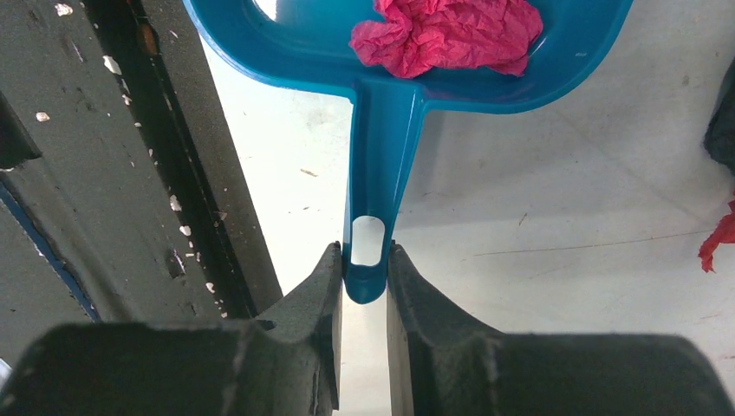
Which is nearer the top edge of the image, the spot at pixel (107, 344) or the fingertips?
the fingertips
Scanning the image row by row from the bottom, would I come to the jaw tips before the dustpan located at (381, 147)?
yes
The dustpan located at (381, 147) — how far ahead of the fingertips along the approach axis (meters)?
0.009 meters
